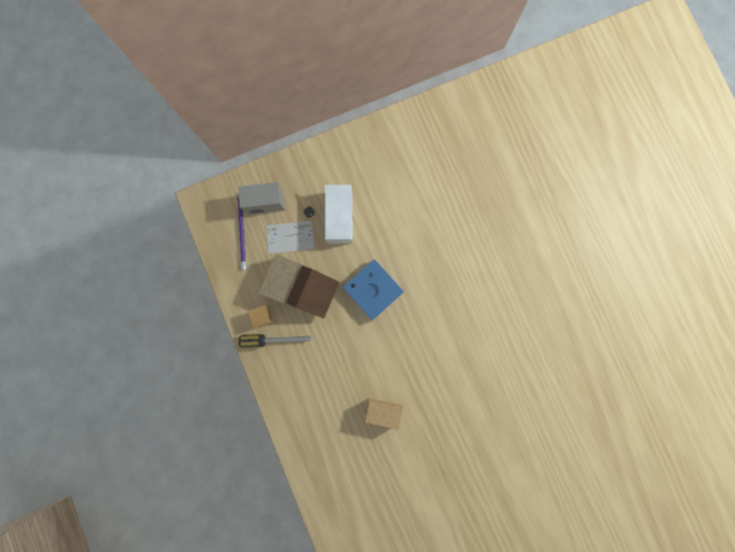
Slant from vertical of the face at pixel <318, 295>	43°
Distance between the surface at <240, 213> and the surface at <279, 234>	8.2 cm
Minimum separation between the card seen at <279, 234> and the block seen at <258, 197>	2.4 cm
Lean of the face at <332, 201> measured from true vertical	90°
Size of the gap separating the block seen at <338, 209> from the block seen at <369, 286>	5.1 cm
